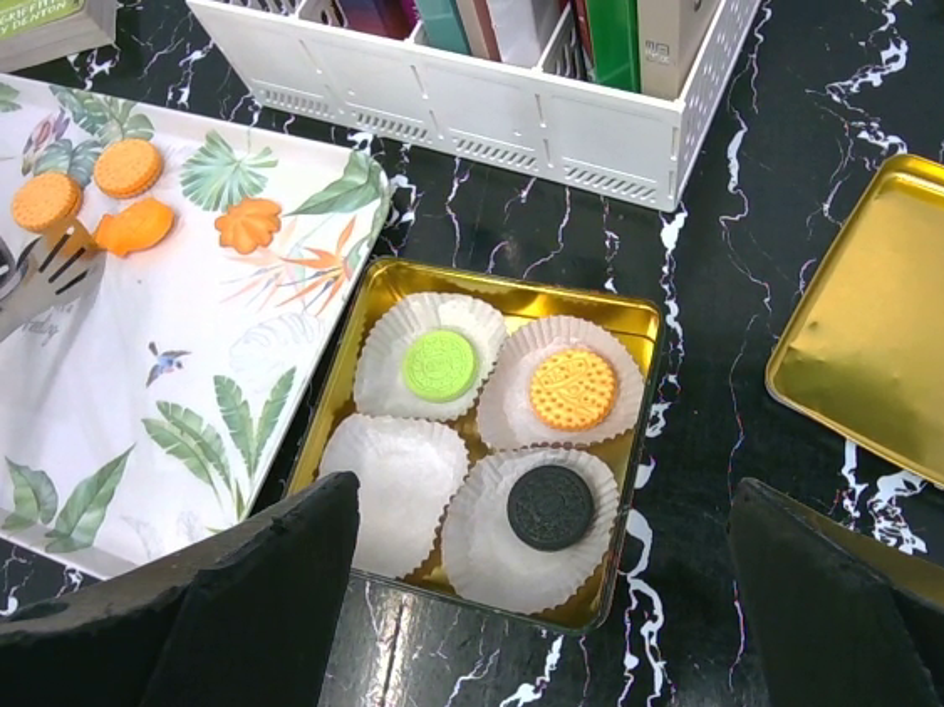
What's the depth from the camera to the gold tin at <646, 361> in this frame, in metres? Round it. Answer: approx. 0.36 metres
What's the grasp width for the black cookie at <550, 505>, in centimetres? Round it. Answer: approx. 5 centimetres
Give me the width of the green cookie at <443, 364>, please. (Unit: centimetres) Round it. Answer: approx. 5 centimetres
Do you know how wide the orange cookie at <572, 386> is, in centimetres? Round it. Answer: approx. 5 centimetres
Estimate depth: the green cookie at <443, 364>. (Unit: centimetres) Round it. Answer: approx. 39 centimetres
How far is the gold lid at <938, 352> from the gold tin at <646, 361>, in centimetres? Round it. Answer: approx. 16 centimetres
